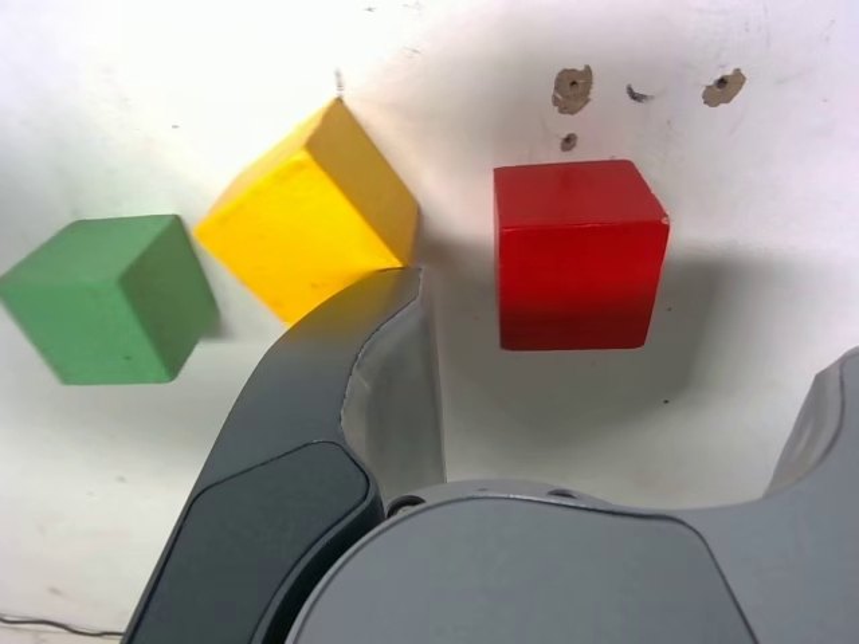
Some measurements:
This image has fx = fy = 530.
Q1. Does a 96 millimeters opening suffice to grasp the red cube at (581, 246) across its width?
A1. yes

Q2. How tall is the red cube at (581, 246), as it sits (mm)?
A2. As it sits, the red cube at (581, 246) is 41 millimeters tall.

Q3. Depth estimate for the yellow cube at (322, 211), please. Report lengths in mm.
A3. The yellow cube at (322, 211) lies at roughly 126 millimeters from the camera.

